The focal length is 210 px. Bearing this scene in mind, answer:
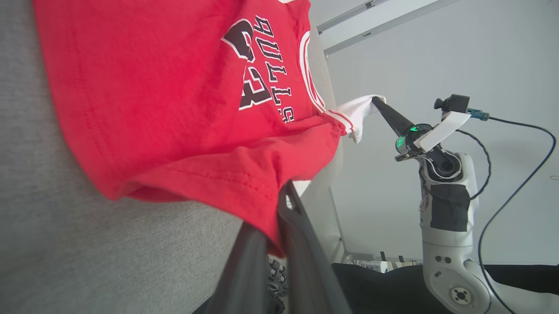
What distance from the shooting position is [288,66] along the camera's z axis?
0.31 m

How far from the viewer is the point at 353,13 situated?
1.02 meters

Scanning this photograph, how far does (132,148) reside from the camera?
0.13 meters

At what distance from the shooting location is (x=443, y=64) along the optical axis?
35.70 inches

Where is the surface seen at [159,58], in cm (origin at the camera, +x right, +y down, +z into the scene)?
(-8.6, -7.7, 15.0)

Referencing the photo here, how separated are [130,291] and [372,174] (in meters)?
1.21

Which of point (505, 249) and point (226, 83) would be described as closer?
point (226, 83)

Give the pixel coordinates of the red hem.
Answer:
[244, 192]

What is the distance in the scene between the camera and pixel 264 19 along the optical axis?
0.881 feet

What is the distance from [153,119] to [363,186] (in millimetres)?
1232

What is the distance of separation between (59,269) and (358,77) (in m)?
1.20

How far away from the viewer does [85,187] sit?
0.391 feet

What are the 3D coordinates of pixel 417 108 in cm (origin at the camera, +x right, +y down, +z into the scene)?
(65.3, -26.9, 99.5)

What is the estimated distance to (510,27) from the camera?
2.526 feet

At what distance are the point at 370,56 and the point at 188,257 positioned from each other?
3.802 ft

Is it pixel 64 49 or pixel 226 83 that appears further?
pixel 226 83

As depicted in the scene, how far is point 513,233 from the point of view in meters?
0.92

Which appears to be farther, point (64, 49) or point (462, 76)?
point (462, 76)
